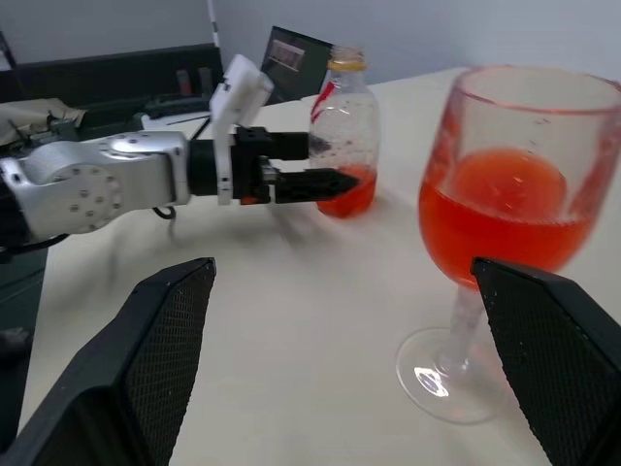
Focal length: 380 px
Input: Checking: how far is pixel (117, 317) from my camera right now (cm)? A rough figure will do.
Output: approximately 7cm
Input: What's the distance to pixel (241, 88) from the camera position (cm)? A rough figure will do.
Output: approximately 30cm
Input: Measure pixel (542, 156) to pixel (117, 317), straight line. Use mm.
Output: approximately 147mm
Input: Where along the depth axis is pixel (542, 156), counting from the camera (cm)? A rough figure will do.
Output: approximately 14cm
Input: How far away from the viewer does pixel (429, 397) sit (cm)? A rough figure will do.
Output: approximately 23cm
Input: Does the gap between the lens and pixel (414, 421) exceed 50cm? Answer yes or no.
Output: no
